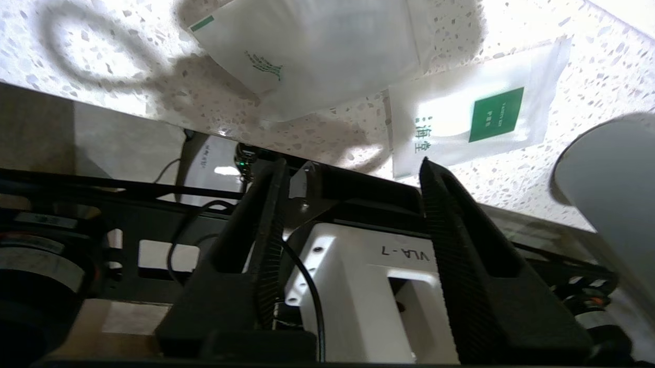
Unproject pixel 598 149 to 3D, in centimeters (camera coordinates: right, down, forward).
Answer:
(16.6, -2.1, 20.8)

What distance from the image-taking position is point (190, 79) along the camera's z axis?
0.541 ft

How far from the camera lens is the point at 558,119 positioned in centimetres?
20.7

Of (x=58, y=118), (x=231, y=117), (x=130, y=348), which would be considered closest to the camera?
(x=231, y=117)

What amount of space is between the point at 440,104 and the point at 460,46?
29 mm

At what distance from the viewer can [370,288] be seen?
1.035 feet

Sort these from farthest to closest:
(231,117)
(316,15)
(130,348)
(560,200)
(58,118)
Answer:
(130,348), (58,118), (560,200), (231,117), (316,15)

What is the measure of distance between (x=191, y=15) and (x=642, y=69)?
239 millimetres

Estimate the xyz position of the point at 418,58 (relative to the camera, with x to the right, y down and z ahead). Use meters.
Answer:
(0.045, -0.062, 0.170)

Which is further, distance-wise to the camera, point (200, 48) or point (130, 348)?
point (130, 348)

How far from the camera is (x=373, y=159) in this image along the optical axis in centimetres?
20.9

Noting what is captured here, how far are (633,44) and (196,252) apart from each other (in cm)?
36.1

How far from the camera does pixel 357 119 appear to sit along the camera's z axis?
0.627ft

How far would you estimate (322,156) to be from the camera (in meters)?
0.203

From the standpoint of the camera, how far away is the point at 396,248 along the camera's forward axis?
0.371 metres

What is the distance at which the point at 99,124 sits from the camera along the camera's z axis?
3.374 ft

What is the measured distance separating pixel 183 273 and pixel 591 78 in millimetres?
376

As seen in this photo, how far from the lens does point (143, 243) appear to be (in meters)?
0.324

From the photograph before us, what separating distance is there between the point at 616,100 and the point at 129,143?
1185 mm

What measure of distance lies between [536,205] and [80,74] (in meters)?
0.296

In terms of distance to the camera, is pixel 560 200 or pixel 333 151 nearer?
pixel 333 151

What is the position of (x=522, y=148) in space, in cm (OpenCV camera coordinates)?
(12.5, -2.3, 21.7)

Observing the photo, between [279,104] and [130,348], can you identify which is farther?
[130,348]
